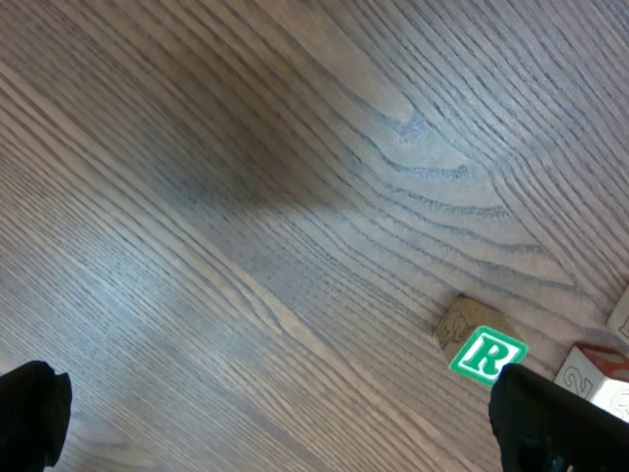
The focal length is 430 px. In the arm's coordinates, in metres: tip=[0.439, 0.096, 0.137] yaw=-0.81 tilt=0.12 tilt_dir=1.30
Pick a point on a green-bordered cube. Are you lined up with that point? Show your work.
Green-bordered cube: at (480, 342)
Where the gripper would land: (280, 208)
Error right in the picture ≈ 0.103 m
Error up in the picture ≈ -0.058 m
Picture right, in the arm's axes = (cos(yaw), sin(yaw)) = (cos(-0.81), sin(-0.81)) = (0.689, -0.724)
Picture up, in the arm's axes = (-sin(yaw), cos(yaw)) = (0.724, 0.689)
Move = error right × picture right + error up × picture up = 0.103 × (0.689, -0.724) + (-0.058) × (0.724, 0.689) = (0.029, -0.115) m
New position = tip + move = (0.439, 0.096) + (0.029, -0.115) = (0.468, -0.019) m
Length of the move = √(0.029² + (-0.115)²) = 0.119 m
Lined up (within 0.02 m)? 0.119 ≥ 0.02, so no
